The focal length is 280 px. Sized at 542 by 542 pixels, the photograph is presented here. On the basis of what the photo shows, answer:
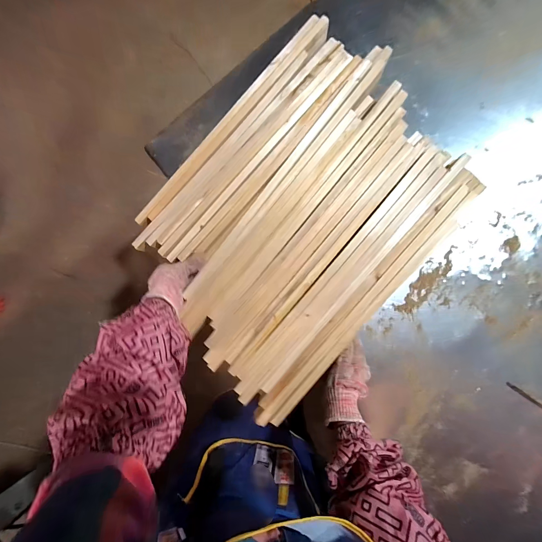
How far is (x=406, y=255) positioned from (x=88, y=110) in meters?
1.461

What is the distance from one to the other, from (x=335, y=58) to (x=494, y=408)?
2.264 feet

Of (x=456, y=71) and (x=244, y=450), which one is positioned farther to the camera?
(x=456, y=71)

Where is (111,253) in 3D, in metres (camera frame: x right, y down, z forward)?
(-0.813, -0.085, 1.365)

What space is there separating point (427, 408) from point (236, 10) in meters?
1.588

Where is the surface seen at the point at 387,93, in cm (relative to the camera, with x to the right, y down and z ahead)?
(18.7, -28.8, 49.9)

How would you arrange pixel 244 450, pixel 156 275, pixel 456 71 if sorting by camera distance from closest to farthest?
pixel 156 275, pixel 244 450, pixel 456 71

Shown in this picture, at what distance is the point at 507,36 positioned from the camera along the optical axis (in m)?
0.575

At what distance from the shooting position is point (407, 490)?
1.162ft

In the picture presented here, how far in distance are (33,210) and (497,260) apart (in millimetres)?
1673

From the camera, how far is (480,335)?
20.72 inches

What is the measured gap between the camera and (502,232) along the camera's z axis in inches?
21.33

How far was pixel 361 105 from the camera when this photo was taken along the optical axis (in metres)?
0.536

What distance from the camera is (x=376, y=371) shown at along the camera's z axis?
531 millimetres

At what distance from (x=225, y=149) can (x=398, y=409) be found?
1.919 feet

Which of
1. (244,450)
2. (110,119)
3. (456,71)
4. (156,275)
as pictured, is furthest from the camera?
(110,119)

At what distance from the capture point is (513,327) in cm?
52.2

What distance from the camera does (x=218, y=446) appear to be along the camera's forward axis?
0.516 m

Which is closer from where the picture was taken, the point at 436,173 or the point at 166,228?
the point at 436,173

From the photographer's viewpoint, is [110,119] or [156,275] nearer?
[156,275]

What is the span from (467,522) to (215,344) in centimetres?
54.9

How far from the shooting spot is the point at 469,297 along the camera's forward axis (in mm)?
532

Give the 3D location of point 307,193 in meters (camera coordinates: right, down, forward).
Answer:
(0.059, -0.127, 0.486)
